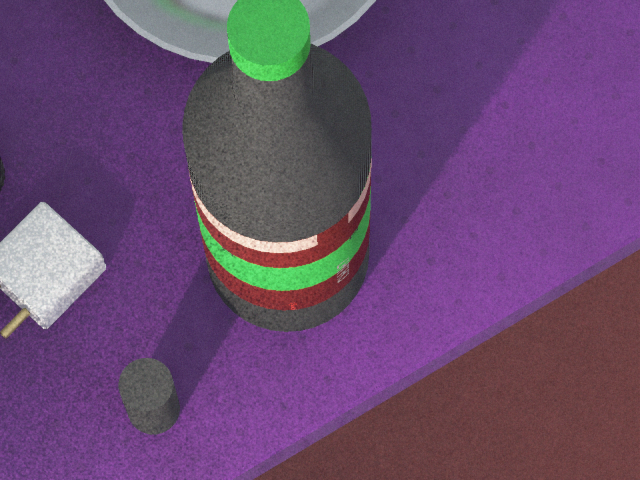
[request] Could you check if the cylinder at (149, 396) is closer to the camera than 5.7 ft? Reply YES or NO.
[reply] YES
[request] Range to the bottle at (280, 170), in feet? Reply in plain English.
[reply] Looking through the camera, the bottle at (280, 170) is about 3.5 ft away.
[request] Roughly how far is the bottle at (280, 170) from the spot at (258, 279) in the actual scene, in feet? Reply in plain English.
[reply] Straight-line distance, the bottle at (280, 170) to the spot at (258, 279): 0.4 ft.
[request] What's the depth to the spot at (32, 285), in feet? Reply in plain English.
[reply] From the lens, the spot at (32, 285) is about 4.1 ft away.
